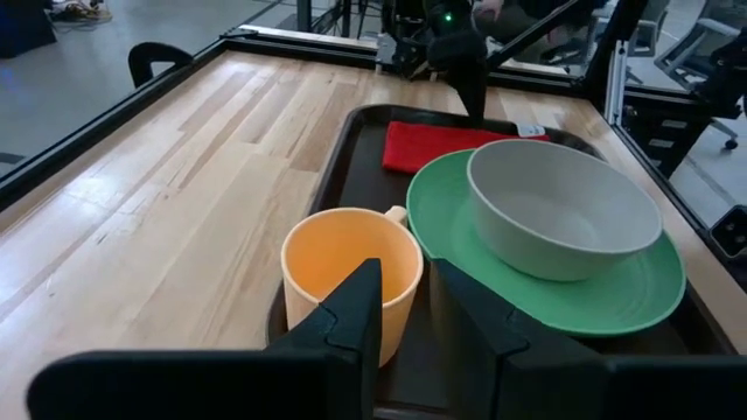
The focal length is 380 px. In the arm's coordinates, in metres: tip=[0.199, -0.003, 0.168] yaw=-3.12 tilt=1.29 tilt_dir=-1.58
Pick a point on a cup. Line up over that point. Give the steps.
Cup: at (346, 235)
Spot straight below the gripper: below the image
Gap right in the image ≈ -0.022 m
Gap up in the image ≈ 0.130 m
Image right, in the arm's axes = (cos(yaw), sin(yaw)) = (cos(-3.12), sin(-3.12)) = (-1.000, -0.022)
Image up, in the arm's axes = (-sin(yaw), cos(yaw)) = (0.022, -1.000)
Move = gap right × image right + gap up × image up = -0.022 × (-1.000, -0.022) + 0.130 × (0.022, -1.000) = (0.025, -0.130) m
Target = tip + move = (0.199, -0.003) + (0.025, -0.130) = (0.224, -0.133) m
Length of the move = √(0.025² + (-0.130)²) = 0.132 m
Lined up to begin with (within 0.02 m)? 0.132 ≥ 0.02, so no
